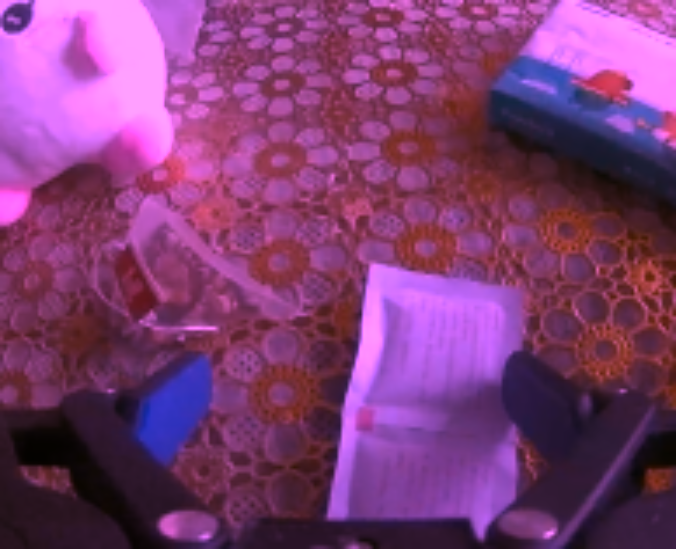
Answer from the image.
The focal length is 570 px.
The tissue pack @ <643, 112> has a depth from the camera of 180 millimetres.
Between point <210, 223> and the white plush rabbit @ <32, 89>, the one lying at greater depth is point <210, 223>.
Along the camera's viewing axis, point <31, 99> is 162 millimetres out.
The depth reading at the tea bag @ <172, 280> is 157 millimetres.
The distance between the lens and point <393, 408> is 157 millimetres.
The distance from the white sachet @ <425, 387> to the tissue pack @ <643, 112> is 125 millimetres.
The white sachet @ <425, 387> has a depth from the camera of 160 millimetres.
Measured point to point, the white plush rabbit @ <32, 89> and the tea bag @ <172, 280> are 80 millimetres apart.
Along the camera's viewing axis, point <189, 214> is 204 millimetres out.
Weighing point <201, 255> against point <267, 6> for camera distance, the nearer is point <201, 255>.
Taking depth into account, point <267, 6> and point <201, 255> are 172 millimetres apart.
